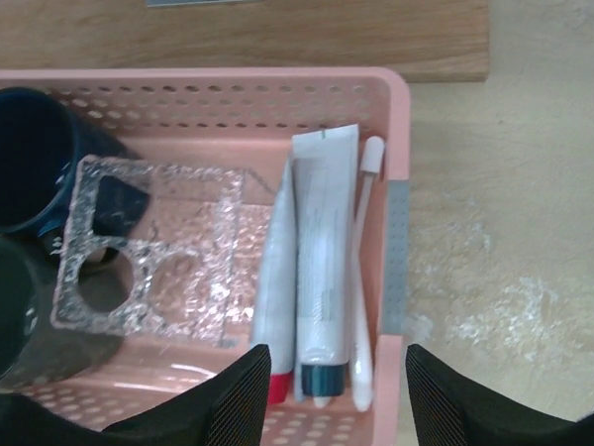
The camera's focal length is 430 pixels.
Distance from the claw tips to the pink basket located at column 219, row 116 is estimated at 0.212 m.
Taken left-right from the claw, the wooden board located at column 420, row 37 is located 0.061 m to the right.
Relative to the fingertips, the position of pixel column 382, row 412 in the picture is lower.
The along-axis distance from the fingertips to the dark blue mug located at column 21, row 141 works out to 0.179 m.
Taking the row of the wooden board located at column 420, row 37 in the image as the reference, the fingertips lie below it.
